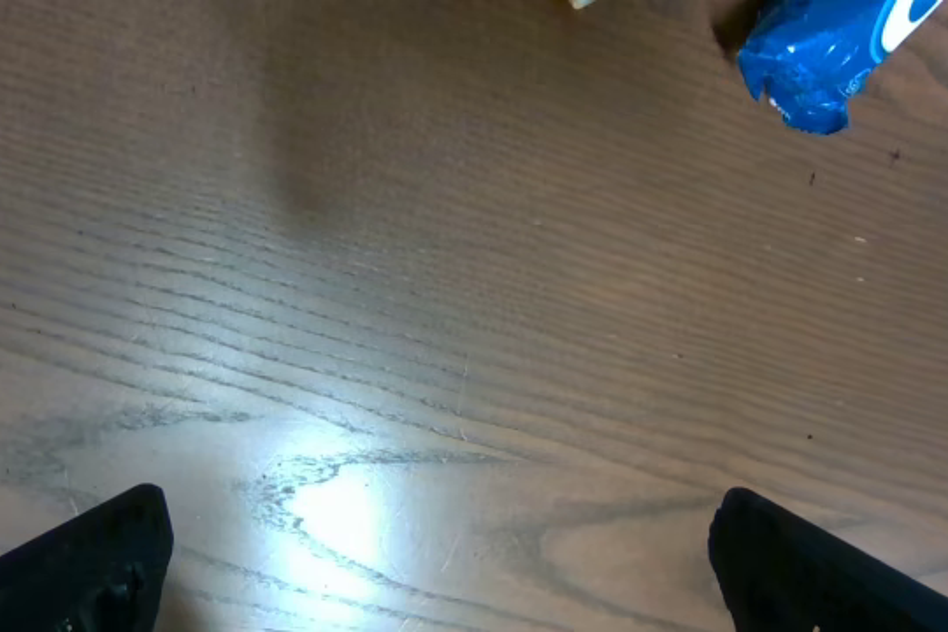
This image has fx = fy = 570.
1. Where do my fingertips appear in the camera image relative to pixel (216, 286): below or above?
In the camera image, the fingertips are below pixel (216, 286).
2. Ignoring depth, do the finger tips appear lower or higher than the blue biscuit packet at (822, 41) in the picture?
In the picture, the finger tips appear lower than the blue biscuit packet at (822, 41).
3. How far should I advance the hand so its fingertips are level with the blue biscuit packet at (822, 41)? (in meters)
About 0.13 m.
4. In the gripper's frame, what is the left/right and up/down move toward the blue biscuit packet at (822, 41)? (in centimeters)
You'd move 13 cm to the right and 7 cm up.
